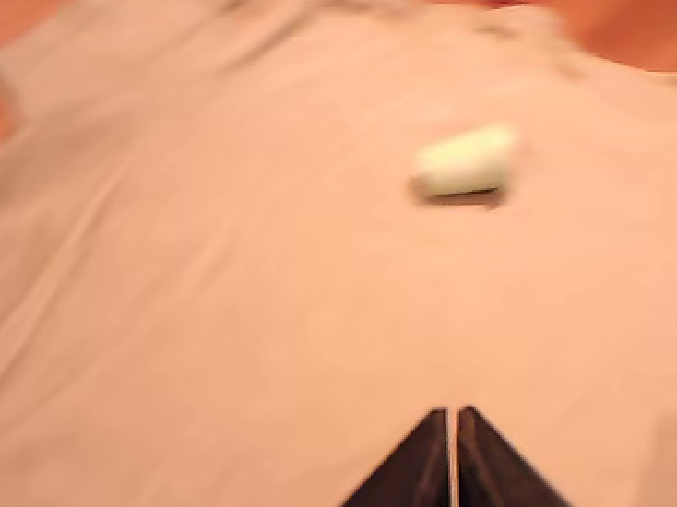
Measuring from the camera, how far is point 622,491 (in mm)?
290

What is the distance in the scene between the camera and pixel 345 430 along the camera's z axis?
0.316 metres

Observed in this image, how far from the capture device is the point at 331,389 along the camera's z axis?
33.0cm

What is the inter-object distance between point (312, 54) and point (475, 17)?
103mm

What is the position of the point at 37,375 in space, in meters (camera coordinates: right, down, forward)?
(-0.118, 0.048, 0.345)

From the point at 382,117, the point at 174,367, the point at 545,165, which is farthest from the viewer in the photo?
the point at 382,117

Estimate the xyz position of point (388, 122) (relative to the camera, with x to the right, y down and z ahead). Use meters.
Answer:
(0.027, -0.072, 0.453)

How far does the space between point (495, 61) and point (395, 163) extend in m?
0.109

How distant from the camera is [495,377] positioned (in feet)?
1.078

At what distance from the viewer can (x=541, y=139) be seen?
43.5cm

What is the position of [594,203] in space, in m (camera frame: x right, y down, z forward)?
(0.125, -0.024, 0.397)

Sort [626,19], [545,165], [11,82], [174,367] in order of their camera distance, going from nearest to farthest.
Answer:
[174,367]
[545,165]
[11,82]
[626,19]

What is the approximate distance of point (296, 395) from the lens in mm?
330

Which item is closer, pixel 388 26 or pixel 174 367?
pixel 174 367

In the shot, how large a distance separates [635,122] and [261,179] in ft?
0.668

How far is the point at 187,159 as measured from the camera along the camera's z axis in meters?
0.438

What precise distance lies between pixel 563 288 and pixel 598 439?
7.7cm

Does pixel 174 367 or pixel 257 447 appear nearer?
pixel 257 447

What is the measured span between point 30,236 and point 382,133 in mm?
180

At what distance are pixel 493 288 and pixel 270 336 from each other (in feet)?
0.325

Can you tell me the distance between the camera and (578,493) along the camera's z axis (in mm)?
291

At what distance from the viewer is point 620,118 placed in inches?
17.50

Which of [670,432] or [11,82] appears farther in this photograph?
[11,82]
